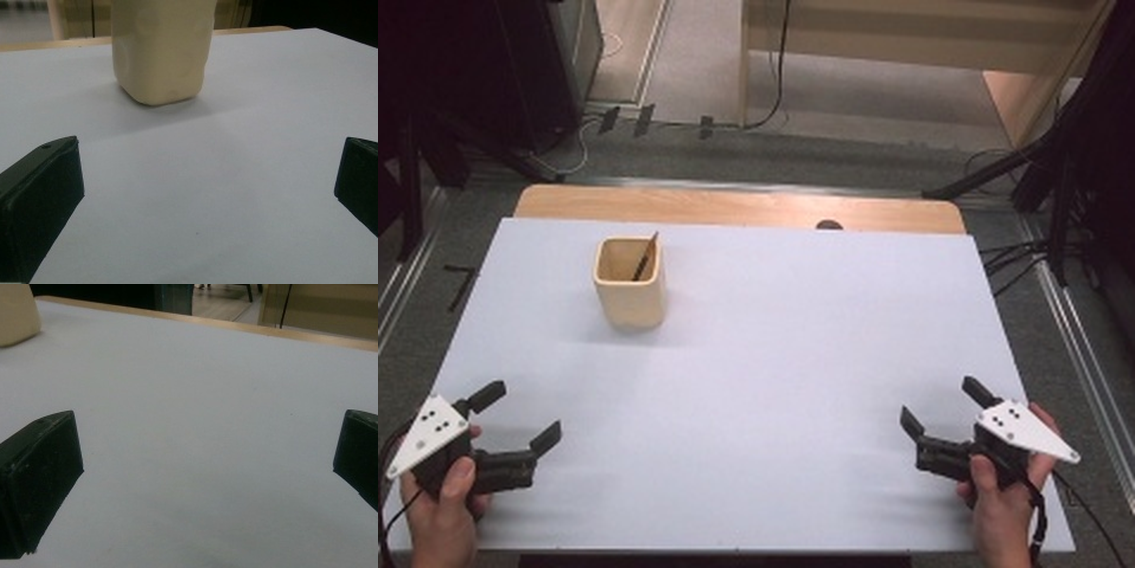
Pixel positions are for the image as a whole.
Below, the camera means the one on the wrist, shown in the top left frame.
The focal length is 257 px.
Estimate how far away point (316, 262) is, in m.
0.15
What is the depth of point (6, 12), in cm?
294.1
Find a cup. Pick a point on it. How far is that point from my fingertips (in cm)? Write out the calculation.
Where the fingertips would meet: at (204, 146), depth ≈ 11.2 cm
Cup: at (162, 50), depth ≈ 23.0 cm
Ahead = object depth - fingertip depth = 23.0 - 11.2 = 11.8 cm
Right of the fingertips ≈ -2.7 cm
Down from the fingertips ≈ -8.4 cm
Straight-line distance = √(ahead² + right² + down²) = √(11.8² + (-2.7)² + (-8.4)²) = 14.7 cm
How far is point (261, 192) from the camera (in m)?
0.20
